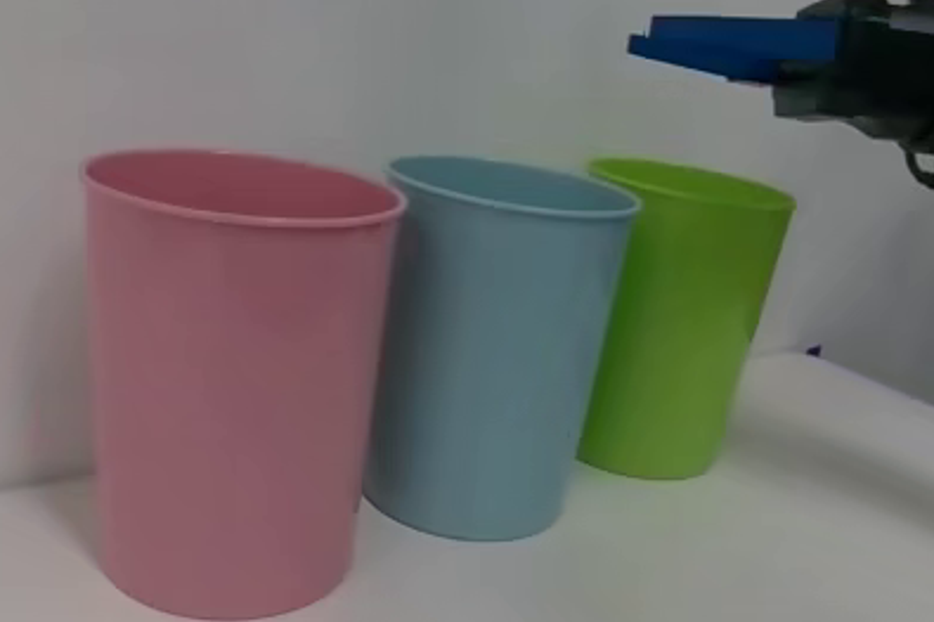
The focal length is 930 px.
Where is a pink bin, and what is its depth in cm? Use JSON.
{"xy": [232, 391], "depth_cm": 41.4}
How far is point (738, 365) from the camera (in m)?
0.661
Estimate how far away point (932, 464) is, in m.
0.780
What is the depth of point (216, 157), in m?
0.511
